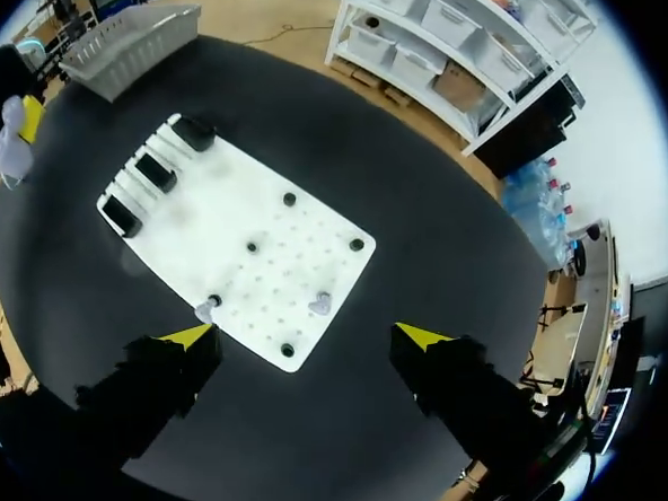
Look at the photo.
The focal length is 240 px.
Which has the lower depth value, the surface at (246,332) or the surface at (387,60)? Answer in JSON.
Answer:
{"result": "surface at (246,332)"}
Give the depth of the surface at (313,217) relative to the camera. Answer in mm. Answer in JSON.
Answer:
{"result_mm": 236}
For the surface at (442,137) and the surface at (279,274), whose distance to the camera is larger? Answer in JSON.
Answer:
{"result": "surface at (442,137)"}
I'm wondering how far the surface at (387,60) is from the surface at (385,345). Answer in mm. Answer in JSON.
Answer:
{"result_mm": 1654}
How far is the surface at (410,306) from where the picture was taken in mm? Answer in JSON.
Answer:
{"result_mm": 248}
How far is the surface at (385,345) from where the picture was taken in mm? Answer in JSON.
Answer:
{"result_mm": 233}
